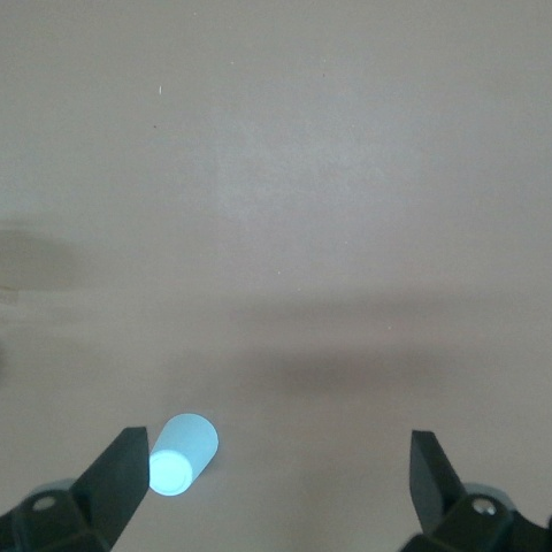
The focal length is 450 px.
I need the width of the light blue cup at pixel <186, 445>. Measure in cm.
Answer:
6.4
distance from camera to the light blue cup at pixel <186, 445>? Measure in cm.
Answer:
52.3
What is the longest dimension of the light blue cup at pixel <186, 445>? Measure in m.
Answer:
0.101
